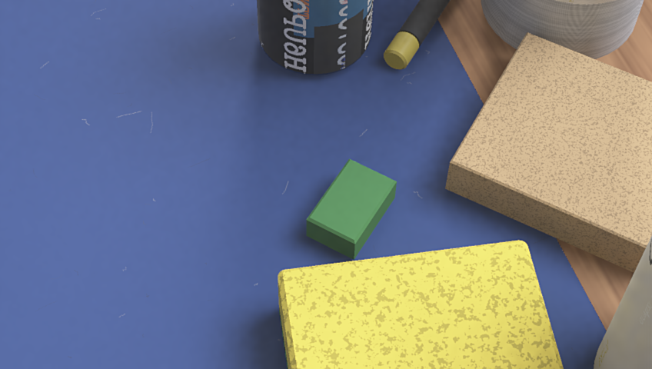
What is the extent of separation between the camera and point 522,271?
0.445 m

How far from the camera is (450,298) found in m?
0.438

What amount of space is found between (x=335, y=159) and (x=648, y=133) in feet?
0.443

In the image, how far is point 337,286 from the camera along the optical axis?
0.440 metres

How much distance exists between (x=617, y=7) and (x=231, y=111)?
17.9cm

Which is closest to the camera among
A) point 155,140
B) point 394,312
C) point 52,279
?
point 394,312

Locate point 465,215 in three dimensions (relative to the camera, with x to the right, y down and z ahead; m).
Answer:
(0.060, 0.013, 0.496)

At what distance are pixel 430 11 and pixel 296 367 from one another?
20.2 cm

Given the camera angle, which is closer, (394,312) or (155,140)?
(394,312)

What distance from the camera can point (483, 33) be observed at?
0.554 metres

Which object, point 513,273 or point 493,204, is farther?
point 493,204

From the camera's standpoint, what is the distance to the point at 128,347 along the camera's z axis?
0.459 meters

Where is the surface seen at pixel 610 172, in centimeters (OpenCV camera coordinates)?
(11.8, -0.5, 48.4)

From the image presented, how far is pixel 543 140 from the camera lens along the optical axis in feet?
1.616

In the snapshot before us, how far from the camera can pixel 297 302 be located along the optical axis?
1.432ft

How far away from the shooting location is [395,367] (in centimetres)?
42.2

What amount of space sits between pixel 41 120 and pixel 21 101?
0.049 ft

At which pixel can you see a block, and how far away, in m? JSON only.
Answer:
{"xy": [350, 208], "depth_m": 0.480}
